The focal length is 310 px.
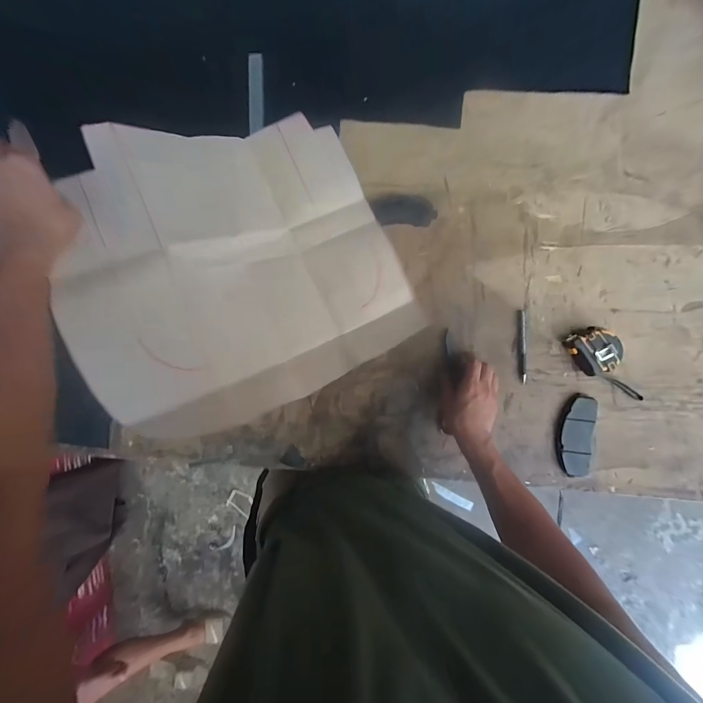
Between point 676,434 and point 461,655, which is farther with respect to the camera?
point 676,434

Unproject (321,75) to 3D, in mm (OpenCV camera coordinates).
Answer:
(-57, -523, 581)

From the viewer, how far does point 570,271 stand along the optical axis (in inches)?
22.36

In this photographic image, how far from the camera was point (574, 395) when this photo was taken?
0.561 meters

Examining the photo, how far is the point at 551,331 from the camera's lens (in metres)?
0.572

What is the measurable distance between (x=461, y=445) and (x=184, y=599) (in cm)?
212.2

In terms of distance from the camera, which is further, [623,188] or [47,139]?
[47,139]

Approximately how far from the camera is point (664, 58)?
548mm

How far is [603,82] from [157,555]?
102.42 inches

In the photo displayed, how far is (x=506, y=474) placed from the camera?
452mm

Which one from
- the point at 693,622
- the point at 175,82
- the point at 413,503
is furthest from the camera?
the point at 693,622

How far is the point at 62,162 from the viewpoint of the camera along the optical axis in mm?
1005

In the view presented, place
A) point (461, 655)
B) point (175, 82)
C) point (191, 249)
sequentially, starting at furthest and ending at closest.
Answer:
point (175, 82) → point (191, 249) → point (461, 655)

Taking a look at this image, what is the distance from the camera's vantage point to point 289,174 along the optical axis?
1.898 ft

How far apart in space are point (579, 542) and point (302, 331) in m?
1.675

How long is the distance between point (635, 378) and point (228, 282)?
0.750 meters

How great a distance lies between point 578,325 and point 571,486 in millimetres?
294

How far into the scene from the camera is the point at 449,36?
60.7 cm

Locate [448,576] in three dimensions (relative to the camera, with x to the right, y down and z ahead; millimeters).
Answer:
(78, 180, 245)

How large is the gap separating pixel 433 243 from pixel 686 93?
20.75 inches

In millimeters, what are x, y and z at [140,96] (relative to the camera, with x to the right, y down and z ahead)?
(-773, -934, 1122)

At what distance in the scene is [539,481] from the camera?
56.8 centimetres

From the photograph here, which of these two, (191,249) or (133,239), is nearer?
(133,239)
